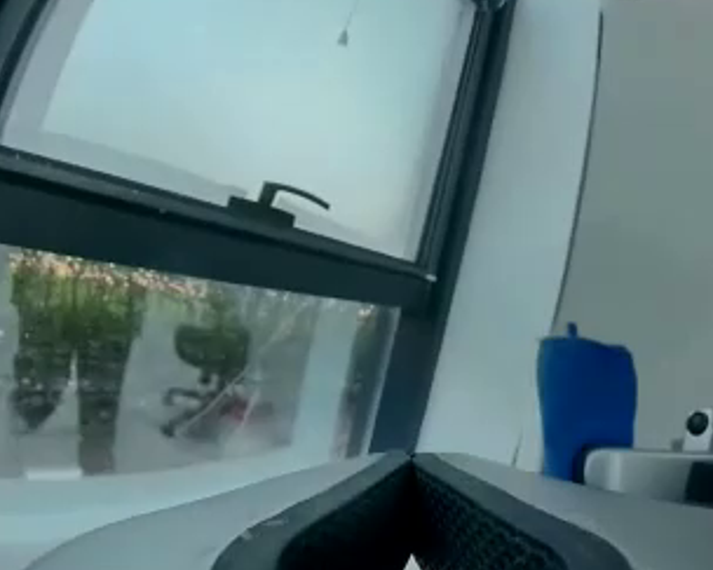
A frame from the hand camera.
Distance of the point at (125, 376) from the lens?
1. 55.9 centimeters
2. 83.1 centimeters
1
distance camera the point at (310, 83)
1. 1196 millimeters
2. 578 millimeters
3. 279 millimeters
2
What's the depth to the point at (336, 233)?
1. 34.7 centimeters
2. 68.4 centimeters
2
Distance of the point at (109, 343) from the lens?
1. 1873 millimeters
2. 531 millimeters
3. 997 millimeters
2
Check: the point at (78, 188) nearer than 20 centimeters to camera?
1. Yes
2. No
2
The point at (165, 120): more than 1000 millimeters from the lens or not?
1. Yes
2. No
2
